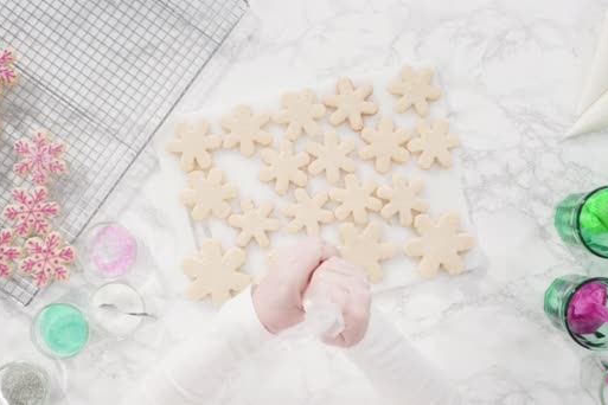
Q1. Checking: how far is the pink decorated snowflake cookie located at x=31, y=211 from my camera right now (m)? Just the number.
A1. 1.371

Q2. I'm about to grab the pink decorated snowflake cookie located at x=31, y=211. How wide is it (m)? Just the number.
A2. 0.065

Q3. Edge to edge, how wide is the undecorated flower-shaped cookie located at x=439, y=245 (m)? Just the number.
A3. 0.088

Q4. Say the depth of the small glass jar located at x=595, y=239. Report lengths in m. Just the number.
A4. 1.380

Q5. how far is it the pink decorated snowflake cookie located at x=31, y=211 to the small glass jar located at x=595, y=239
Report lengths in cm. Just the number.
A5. 72.9

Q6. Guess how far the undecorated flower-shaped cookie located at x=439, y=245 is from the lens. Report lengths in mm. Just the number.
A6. 1415

